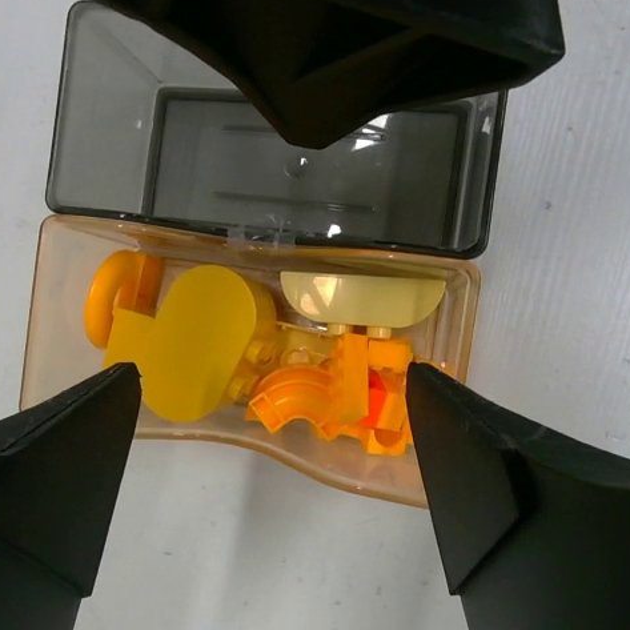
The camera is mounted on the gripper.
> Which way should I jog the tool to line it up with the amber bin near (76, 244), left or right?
left
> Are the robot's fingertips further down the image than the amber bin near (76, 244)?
yes
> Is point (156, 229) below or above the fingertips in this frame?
above
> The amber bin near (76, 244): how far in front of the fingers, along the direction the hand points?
72 mm
